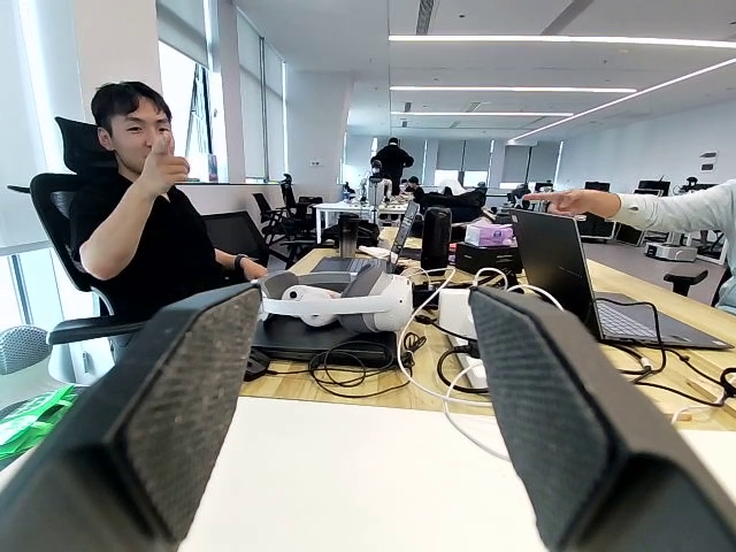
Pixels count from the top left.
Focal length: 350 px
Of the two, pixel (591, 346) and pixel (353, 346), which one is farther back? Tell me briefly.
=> Looks like pixel (353, 346).
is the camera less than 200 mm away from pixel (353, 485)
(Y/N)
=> N
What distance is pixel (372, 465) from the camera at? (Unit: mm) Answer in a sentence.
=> That's 368 mm.
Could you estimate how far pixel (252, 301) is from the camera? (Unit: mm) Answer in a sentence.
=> It's about 92 mm away.
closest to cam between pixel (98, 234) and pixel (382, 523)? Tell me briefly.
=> Pixel (382, 523), it seems.
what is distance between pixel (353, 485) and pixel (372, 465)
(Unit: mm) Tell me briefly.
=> 34 mm
